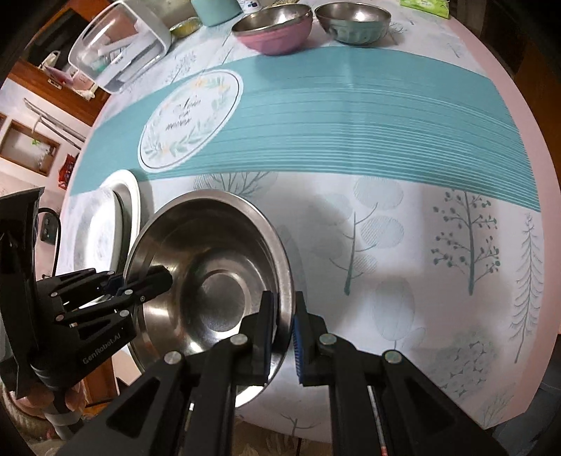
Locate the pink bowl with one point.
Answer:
(274, 31)

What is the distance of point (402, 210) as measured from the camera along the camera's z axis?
6.17 inches

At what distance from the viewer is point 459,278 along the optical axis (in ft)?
0.43

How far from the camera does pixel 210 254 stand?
16.8cm

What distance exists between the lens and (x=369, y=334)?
0.15 m

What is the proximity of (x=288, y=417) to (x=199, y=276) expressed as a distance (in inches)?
6.16

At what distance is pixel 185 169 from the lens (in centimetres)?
23.1

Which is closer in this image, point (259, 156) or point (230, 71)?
point (259, 156)

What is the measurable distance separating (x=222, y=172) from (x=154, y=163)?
132 mm

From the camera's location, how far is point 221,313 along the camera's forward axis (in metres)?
0.16

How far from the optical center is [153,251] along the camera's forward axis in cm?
15.3

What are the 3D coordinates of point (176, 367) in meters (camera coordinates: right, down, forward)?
(-0.036, 0.043, 0.058)

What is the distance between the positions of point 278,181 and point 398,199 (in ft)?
0.36

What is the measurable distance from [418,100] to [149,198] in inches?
13.89

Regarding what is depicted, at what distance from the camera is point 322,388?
0.15 m

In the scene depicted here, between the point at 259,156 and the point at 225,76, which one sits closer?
the point at 259,156

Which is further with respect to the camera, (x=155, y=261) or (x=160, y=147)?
(x=160, y=147)

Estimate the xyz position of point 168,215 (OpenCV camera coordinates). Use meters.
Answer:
(-0.085, -0.020, 0.144)
